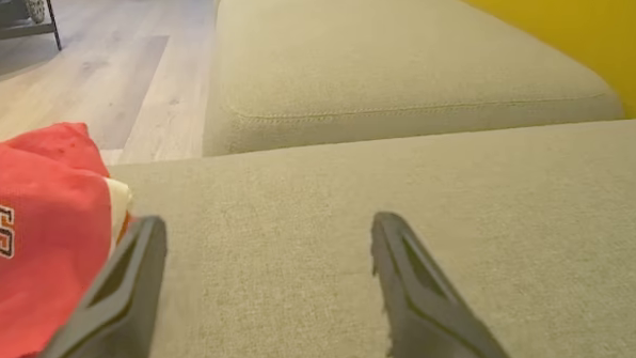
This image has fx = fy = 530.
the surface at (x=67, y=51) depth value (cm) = 204.6
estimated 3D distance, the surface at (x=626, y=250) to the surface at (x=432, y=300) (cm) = 30.1
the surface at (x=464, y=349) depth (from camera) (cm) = 7.6
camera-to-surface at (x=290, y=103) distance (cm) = 68.4
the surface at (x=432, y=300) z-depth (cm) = 8.4
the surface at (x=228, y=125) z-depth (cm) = 68.2
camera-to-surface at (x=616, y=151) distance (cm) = 45.3
